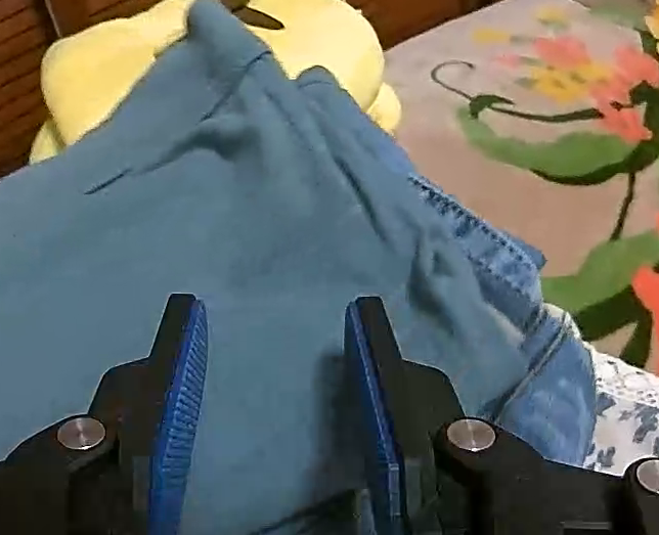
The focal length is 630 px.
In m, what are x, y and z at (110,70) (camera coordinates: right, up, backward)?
(-0.185, 0.164, -0.508)

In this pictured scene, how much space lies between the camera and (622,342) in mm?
533

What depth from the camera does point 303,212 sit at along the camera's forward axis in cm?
17.5

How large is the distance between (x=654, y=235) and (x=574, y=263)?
0.10 metres

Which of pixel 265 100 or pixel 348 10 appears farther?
pixel 348 10

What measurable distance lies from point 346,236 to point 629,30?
2.999 feet

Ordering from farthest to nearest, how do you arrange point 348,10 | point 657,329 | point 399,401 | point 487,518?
point 348,10 → point 657,329 → point 399,401 → point 487,518

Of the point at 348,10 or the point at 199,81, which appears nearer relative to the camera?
the point at 199,81

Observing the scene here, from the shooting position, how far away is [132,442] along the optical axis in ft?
0.29

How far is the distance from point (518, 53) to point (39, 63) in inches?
24.91

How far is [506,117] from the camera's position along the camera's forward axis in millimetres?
748

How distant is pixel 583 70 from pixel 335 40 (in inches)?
15.47

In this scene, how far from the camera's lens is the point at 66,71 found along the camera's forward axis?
51.0 cm

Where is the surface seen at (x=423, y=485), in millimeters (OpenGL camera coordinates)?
(13, -29, -83)

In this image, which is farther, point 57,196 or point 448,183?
point 448,183

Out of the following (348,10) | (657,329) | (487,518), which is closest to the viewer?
(487,518)

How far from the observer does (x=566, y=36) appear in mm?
873

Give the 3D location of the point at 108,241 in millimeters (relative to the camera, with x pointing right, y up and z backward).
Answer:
(-61, 6, -173)

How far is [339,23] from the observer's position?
63.6cm

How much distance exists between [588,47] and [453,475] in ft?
2.98

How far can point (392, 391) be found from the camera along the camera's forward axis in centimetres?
9.9

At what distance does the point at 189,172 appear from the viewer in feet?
0.60

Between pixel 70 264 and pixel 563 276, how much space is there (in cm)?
51.0
